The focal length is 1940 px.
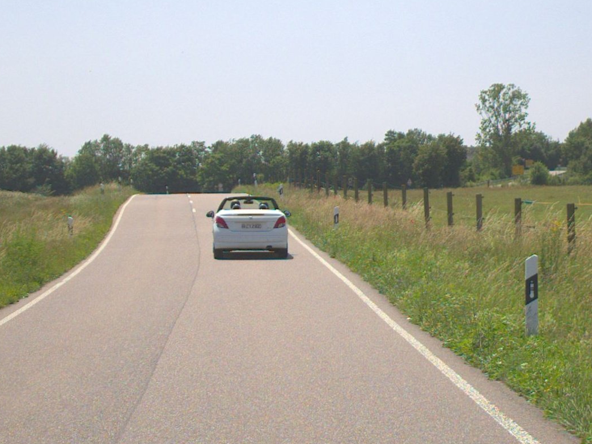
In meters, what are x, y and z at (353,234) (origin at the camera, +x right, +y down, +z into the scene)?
(1.44, 0.32, 48.94)

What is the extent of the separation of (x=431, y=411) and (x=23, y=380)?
4.97m

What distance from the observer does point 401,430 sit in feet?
43.7

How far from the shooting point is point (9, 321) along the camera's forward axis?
2739 centimetres

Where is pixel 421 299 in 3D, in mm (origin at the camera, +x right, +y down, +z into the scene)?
(1773, 1086, 27553)

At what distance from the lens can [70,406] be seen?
50.5 feet

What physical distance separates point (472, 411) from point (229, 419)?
6.04ft

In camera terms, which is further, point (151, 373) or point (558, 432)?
point (151, 373)

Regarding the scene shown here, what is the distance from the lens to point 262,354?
19.9 metres

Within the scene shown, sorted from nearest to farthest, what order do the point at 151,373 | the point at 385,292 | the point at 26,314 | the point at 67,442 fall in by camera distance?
the point at 67,442 < the point at 151,373 < the point at 26,314 < the point at 385,292

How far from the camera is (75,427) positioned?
13.7 m

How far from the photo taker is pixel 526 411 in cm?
1438

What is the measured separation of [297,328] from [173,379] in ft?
21.0

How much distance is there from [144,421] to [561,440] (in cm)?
309

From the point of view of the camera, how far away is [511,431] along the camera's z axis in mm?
13142

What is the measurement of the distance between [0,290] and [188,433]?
59.1ft

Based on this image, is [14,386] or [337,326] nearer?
[14,386]

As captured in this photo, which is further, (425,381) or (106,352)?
(106,352)

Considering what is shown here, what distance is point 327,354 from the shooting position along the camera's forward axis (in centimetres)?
1964

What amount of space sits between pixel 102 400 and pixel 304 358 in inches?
151

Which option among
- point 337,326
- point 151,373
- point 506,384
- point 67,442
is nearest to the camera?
point 67,442

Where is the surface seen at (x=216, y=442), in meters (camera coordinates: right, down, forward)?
(-0.51, 1.42, 12.66)

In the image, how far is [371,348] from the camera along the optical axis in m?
20.4
